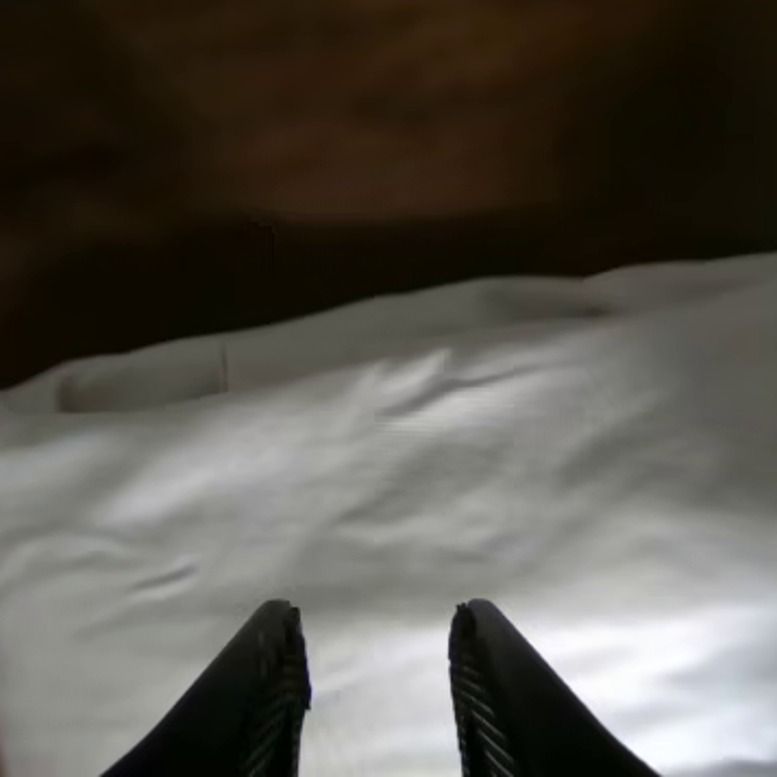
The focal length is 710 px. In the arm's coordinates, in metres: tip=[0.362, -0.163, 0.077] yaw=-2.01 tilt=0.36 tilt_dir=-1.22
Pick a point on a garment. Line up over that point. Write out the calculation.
Garment: pixel (421, 442)
Spot straight below the gripper: (317, 515)
Gap right in the image ≈ 0.020 m
Gap up in the image ≈ 0.014 m
Image right, in the arm's axes = (cos(yaw), sin(yaw)) = (cos(-2.01), sin(-2.01)) = (-0.425, -0.905)
Image up, in the arm's axes = (-sin(yaw), cos(yaw)) = (0.905, -0.425)
Move = gap right · image right + gap up · image up = 0.020 · (-0.425, -0.905) + 0.014 · (0.905, -0.425) = (0.004, -0.024) m
New position = tip + move = (0.362, -0.163) + (0.004, -0.024) = (0.366, -0.187) m
Length of the move = √(0.004² + (-0.024)²) = 0.024 m
Already lined up (within 0.02 m)? 0.024 ≥ 0.02, so no
